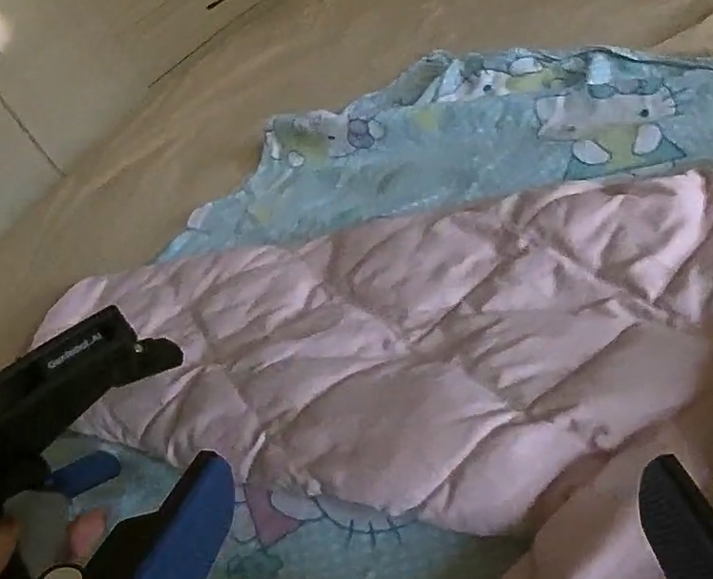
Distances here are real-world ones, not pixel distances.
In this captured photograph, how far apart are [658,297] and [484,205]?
109 mm

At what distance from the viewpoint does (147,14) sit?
1.660 metres

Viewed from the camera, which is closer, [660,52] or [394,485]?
[394,485]

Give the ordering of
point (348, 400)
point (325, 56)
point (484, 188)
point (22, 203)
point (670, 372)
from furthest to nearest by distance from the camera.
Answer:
point (22, 203) > point (325, 56) > point (484, 188) > point (348, 400) > point (670, 372)

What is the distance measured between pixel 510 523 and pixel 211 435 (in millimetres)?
140

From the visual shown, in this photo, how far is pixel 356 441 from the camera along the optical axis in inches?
8.76

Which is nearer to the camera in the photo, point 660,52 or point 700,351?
point 700,351

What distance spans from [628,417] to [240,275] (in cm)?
23.6

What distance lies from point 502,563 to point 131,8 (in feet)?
6.246

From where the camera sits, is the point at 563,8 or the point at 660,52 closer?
the point at 660,52

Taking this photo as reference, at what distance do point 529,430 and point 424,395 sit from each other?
46mm

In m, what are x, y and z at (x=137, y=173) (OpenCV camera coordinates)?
(-0.276, -0.145, 0.691)

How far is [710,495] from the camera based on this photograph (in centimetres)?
15.5

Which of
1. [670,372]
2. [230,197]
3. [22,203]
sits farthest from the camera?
[22,203]

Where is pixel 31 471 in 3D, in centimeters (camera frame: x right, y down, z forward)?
(-12.3, 6.5, 18.6)

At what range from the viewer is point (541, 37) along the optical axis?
1.617 ft

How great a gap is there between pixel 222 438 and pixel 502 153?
0.818 feet

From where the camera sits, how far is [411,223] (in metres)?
0.311

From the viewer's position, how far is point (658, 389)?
18.8cm

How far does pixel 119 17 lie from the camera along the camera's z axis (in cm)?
160.6

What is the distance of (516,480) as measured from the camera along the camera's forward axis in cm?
19.2

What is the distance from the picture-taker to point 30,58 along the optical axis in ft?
4.826

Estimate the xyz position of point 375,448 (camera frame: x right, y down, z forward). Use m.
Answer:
(0.006, 0.060, 0.218)
